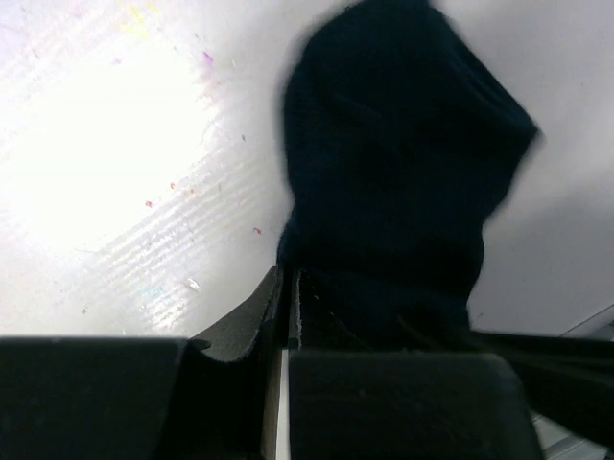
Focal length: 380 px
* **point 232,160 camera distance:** 14.4 centimeters
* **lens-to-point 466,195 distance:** 14.8 centimeters
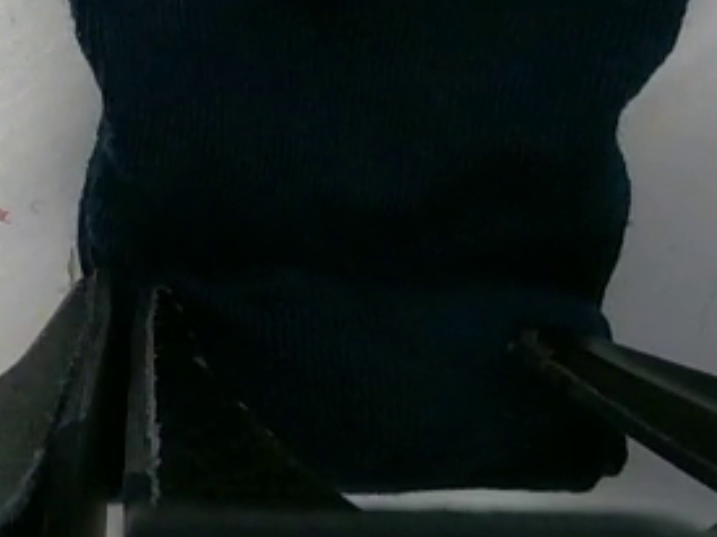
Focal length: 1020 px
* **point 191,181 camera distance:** 13.8 centimeters
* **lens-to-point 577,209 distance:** 15.7 centimeters
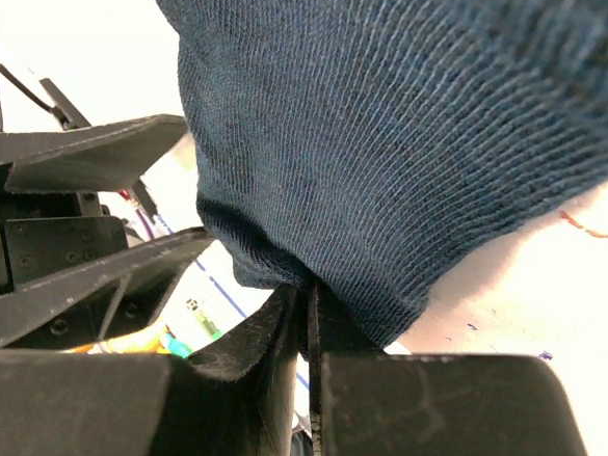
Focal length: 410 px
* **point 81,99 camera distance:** 36.1 centimeters
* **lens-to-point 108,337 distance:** 19.1 centimeters
